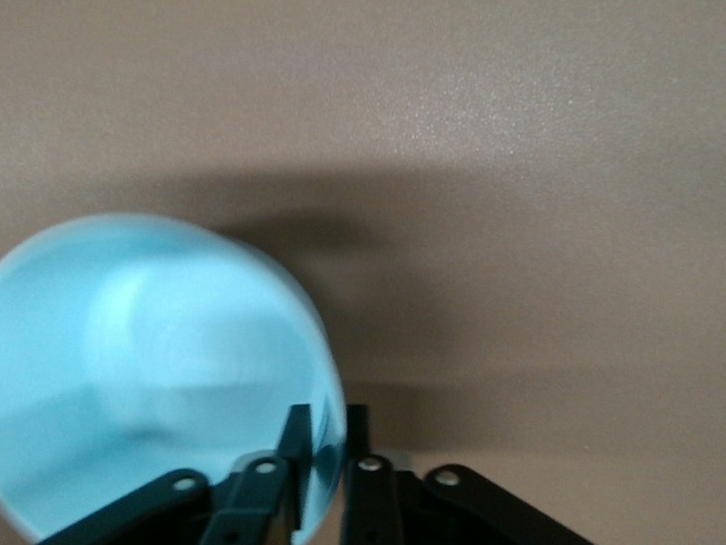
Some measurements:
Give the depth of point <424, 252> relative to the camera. About 16.0cm.
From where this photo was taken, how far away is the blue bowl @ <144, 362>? About 17.3cm.
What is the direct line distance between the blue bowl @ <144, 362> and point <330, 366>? About 7.5cm.
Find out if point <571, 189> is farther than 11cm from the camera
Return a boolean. True
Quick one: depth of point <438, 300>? About 16.4cm.
